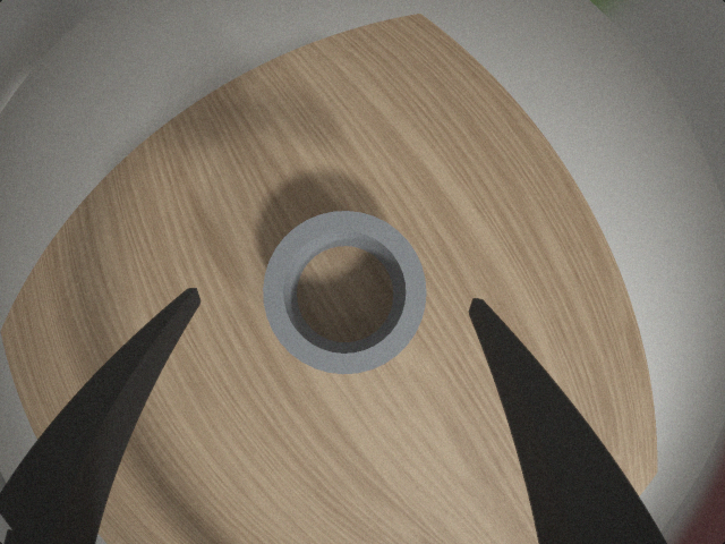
How much distance separates the camera from pixel (564, 96) in cm? Return JSON. Answer: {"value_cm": 110.4}
camera to pixel (271, 5) distance pls
Measure in cm. Return JSON. Answer: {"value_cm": 107.0}
Which object, pixel (561, 366) or pixel (67, 212), has more distance to the camera? Return JSON. Answer: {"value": "pixel (67, 212)"}
How far does pixel (630, 159) lie from the point of view of this shot in cm? Return JSON. Answer: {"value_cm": 110.2}
Tell me how far into the scene pixel (320, 491) sits, measured from the camera. Measure in cm. Return JSON. Answer: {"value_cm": 19.7}
What's the z-distance of pixel (350, 107) from the camera in cm? Return JSON. Answer: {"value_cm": 23.7}
